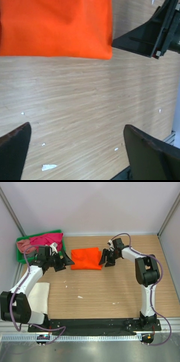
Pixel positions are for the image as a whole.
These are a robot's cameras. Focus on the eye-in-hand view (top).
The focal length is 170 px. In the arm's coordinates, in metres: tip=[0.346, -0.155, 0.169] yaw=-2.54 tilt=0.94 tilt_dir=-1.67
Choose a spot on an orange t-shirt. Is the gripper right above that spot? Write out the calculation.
Orange t-shirt: pixel (51, 26)
Going straight down, the gripper lands at: (11, 100)
Error right in the image ~ 0.043 m
Error up in the image ~ 0.106 m
Image right, in the arm's axes = (cos(yaw), sin(yaw)) = (cos(-2.54), sin(-2.54)) = (-0.824, -0.566)
Image up, in the arm's axes = (-sin(yaw), cos(yaw)) = (0.566, -0.824)
Move = error right * image right + error up * image up = 0.043 * (-0.824, -0.566) + 0.106 * (0.566, -0.824) = (0.025, -0.112) m
New position = tip + move = (0.346, -0.155) + (0.025, -0.112) = (0.371, -0.267) m
Length of the move = sqrt(0.025**2 + (-0.112)**2) = 0.115 m
Lined up (within 0.02 m)? 0.115 >= 0.02, so no
